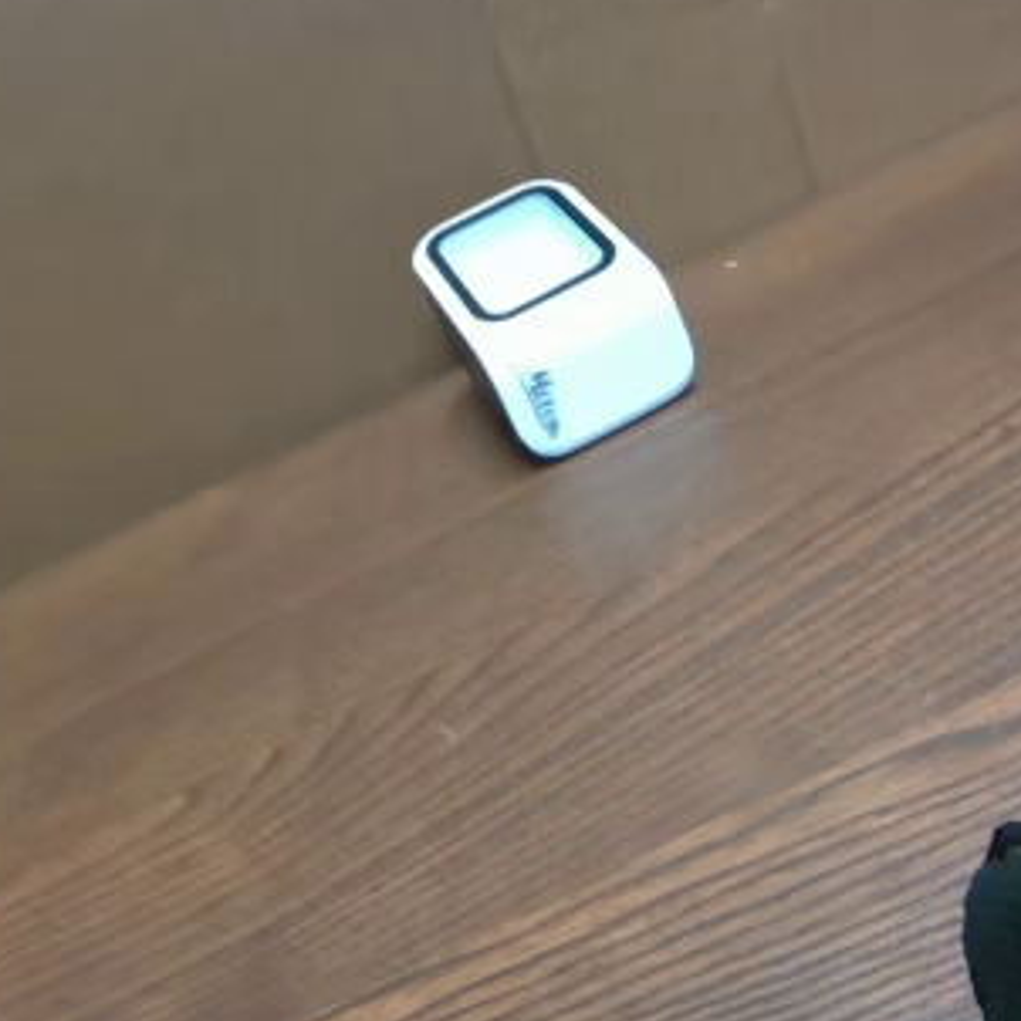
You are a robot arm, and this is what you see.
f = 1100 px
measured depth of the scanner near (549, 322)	47.9 centimeters
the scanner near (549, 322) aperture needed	9.4 centimeters
